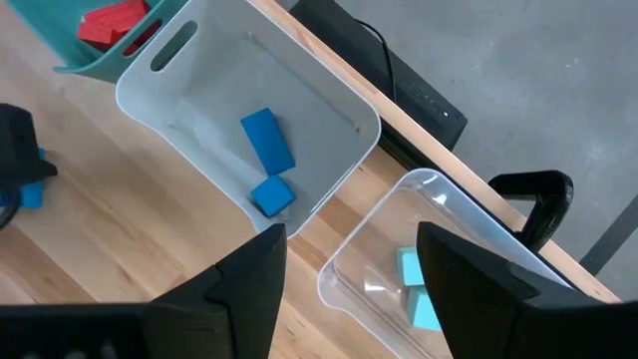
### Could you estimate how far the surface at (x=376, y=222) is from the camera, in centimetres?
34.0

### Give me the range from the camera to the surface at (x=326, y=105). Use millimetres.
336

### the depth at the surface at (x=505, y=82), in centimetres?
120.2

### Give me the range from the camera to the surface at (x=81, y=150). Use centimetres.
34.3

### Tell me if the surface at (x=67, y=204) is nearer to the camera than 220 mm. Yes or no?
no

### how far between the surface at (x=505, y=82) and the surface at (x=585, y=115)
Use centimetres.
32.6

